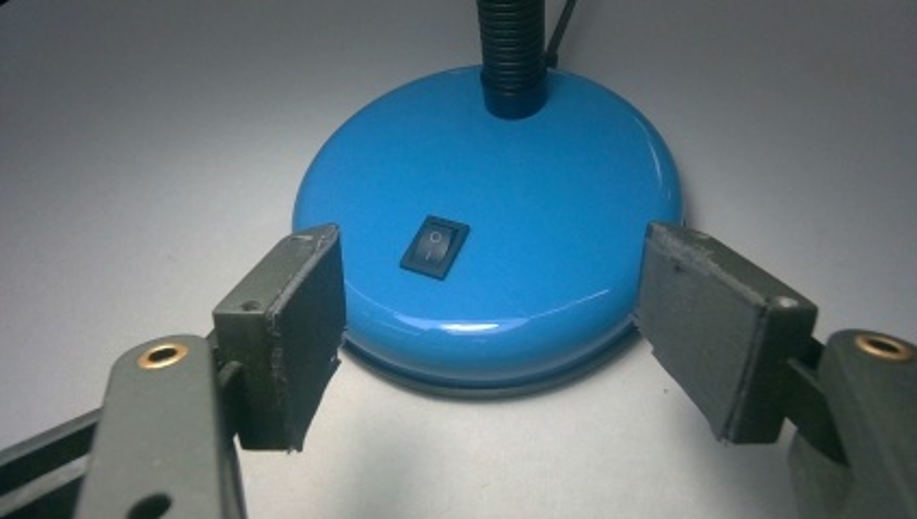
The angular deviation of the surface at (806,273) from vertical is 90 degrees.
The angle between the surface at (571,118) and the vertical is 89 degrees.
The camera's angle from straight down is 35 degrees.
